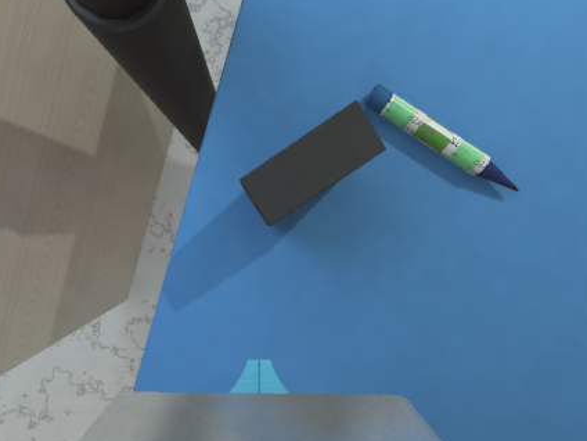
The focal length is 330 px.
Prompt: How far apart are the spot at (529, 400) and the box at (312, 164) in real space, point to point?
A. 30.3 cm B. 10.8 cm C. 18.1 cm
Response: A

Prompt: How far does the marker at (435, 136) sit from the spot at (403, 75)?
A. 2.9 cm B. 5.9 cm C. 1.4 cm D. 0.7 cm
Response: B

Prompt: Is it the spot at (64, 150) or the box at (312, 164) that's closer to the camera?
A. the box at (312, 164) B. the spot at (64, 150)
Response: A

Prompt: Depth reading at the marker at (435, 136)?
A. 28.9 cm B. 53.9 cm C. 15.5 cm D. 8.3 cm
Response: A

